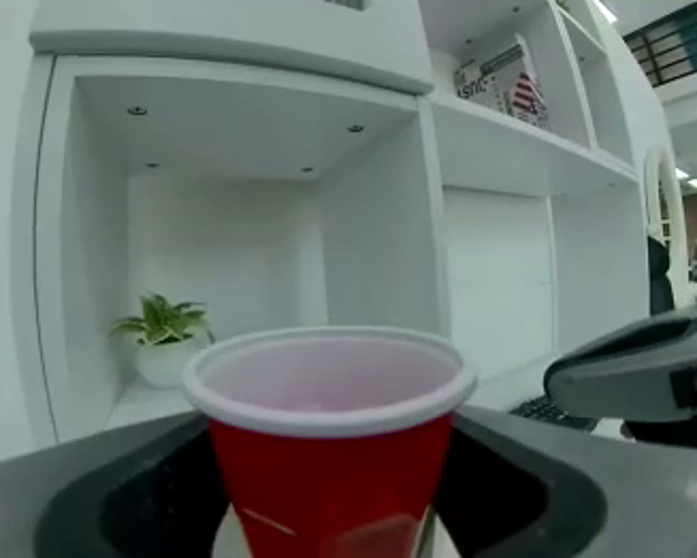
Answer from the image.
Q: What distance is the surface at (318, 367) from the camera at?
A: 101mm
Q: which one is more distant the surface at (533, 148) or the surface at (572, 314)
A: the surface at (572, 314)
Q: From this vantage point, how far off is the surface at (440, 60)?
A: 587mm
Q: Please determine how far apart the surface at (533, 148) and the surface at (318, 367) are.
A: 435mm
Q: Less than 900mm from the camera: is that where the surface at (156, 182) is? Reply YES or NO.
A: YES
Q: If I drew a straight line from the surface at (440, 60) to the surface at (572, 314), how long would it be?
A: 707mm
